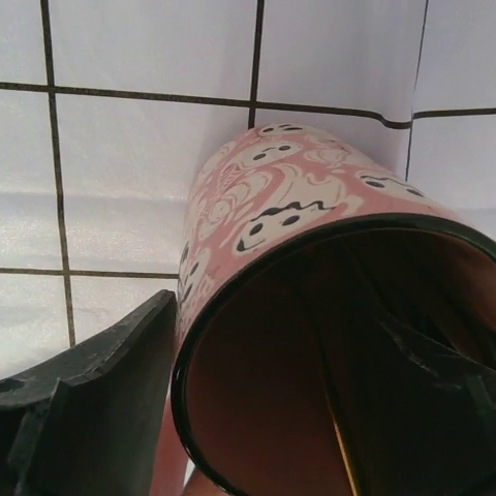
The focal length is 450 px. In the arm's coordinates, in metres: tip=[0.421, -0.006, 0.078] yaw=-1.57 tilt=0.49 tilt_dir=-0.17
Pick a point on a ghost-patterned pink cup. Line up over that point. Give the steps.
Ghost-patterned pink cup: at (268, 207)
Going straight down, the gripper lands at: (248, 227)
Error right in the picture ≈ 0.000 m
Error up in the picture ≈ 0.038 m
Picture right, in the arm's axes = (cos(yaw), sin(yaw)) = (cos(-1.57), sin(-1.57)) = (0.001, -1.000)
Picture up, in the arm's axes = (-sin(yaw), cos(yaw)) = (1.000, 0.001)
Move = error right * picture right + error up * picture up = 0.000 * (0.001, -1.000) + 0.038 * (1.000, 0.001) = (0.038, 0.000) m
New position = tip + move = (0.421, -0.006) + (0.038, 0.000) = (0.459, -0.006) m
Distance to move = sqrt(0.038^2 + 0.000^2) = 0.038 m
Lined up to begin with (within 0.02 m)? 0.038 >= 0.02, so no
